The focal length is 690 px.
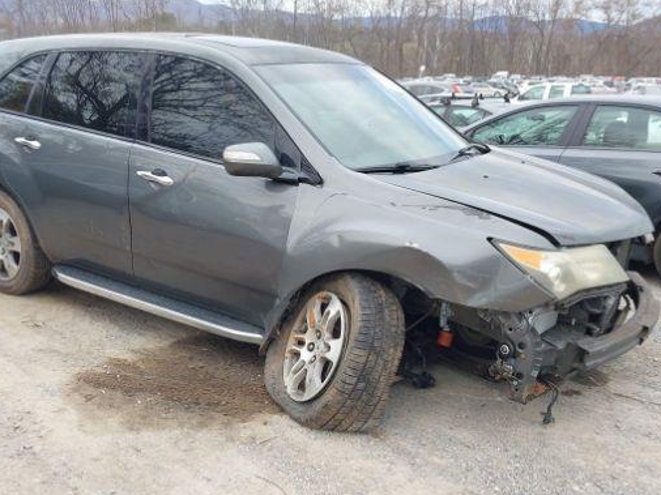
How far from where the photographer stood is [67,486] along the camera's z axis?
2.86 meters

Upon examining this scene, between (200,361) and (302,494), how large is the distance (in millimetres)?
1447

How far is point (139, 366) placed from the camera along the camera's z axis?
403 centimetres

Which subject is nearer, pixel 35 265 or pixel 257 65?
pixel 257 65

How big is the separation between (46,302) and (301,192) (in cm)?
252

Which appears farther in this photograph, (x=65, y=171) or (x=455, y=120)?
(x=455, y=120)

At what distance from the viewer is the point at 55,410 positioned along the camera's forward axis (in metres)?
3.46

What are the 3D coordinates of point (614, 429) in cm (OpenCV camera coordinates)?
(146, 94, 361)

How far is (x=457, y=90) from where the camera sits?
1661 cm

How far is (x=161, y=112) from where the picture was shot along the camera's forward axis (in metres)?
4.04

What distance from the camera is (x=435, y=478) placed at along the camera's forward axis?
10.1ft

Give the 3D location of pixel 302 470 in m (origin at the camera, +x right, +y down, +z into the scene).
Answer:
(-0.13, 1.00, 3.07)

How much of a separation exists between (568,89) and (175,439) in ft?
80.5

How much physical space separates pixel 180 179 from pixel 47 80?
155cm

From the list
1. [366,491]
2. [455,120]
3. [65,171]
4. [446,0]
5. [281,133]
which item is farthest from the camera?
[446,0]

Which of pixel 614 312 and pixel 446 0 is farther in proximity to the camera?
pixel 446 0

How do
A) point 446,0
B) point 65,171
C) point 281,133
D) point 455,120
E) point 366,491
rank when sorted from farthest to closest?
point 446,0
point 455,120
point 65,171
point 281,133
point 366,491

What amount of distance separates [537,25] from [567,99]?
2209 inches

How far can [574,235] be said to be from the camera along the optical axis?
3.25 meters

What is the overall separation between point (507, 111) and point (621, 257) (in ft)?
12.0

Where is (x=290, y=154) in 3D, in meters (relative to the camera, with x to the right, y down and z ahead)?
(-0.21, -0.48, 3.60)

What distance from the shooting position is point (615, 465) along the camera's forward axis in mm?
3268

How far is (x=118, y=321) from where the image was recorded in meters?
4.72
